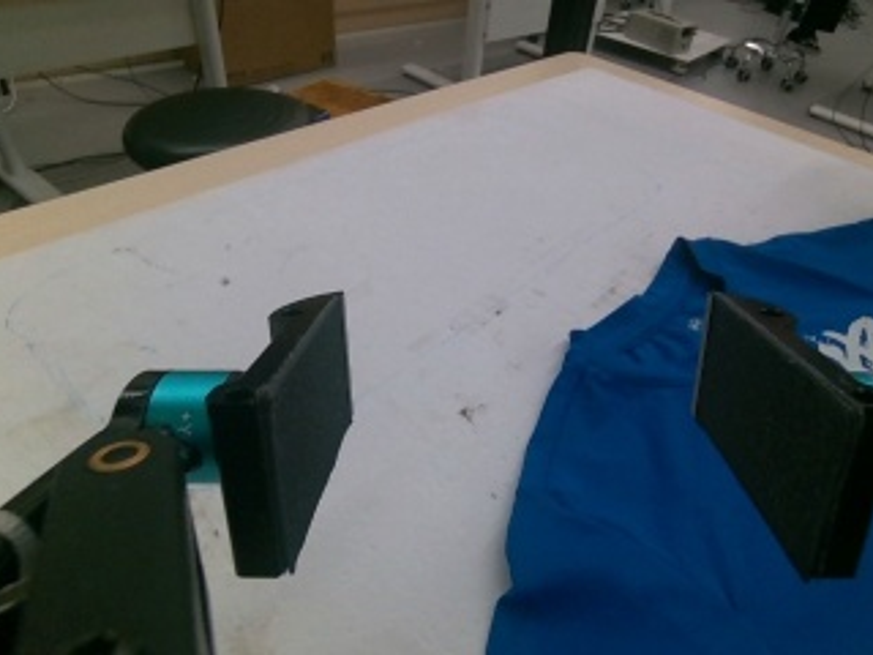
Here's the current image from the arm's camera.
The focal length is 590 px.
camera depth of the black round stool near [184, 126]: 96 centimeters.
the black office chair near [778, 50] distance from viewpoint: 290 centimeters.
